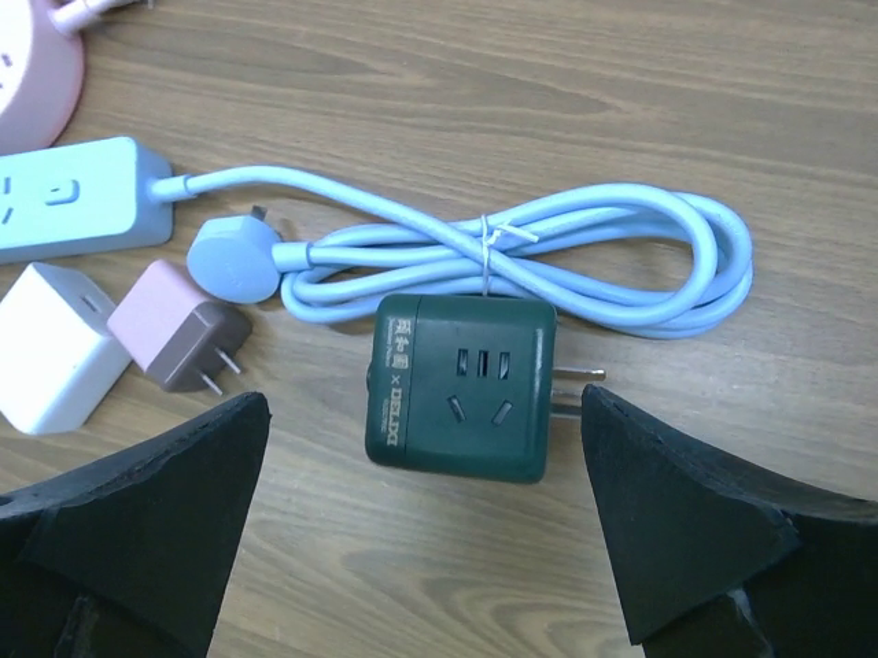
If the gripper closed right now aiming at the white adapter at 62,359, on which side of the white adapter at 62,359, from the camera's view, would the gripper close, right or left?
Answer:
Right.
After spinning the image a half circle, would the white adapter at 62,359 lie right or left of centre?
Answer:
Right.
